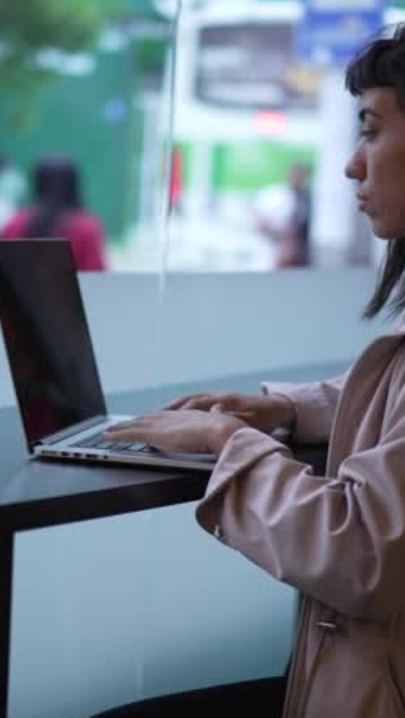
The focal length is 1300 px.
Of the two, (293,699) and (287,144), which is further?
(287,144)

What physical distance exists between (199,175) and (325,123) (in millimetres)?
1358

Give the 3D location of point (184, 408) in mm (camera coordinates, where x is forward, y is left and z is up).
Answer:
(1682, 23, -64)

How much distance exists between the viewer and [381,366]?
1406 millimetres

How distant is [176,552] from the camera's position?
2410 millimetres

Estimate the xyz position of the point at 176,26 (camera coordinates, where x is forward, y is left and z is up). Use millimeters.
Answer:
(2765, 54, 703)

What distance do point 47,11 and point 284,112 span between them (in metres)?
2.71

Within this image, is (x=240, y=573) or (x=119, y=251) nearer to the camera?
(x=240, y=573)

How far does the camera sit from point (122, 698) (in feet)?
7.33

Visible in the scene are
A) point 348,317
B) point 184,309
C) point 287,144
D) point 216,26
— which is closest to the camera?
point 184,309

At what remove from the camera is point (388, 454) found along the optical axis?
1.26 metres

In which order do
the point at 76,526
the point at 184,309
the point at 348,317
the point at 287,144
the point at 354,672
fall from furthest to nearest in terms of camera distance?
1. the point at 287,144
2. the point at 348,317
3. the point at 184,309
4. the point at 76,526
5. the point at 354,672

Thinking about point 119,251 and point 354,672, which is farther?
point 119,251

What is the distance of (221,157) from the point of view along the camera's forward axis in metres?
13.4

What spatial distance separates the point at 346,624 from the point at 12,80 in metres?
12.9

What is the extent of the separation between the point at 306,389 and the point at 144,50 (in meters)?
11.9

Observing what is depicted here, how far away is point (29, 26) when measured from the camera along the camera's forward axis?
13743 millimetres

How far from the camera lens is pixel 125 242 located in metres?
13.5

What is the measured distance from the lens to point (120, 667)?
2226 mm

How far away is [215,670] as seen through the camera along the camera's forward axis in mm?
2449

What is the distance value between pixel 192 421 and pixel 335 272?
181 centimetres

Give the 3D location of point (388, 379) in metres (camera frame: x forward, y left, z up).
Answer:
(1.39, -0.20, -0.02)

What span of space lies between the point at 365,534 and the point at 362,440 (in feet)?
0.48
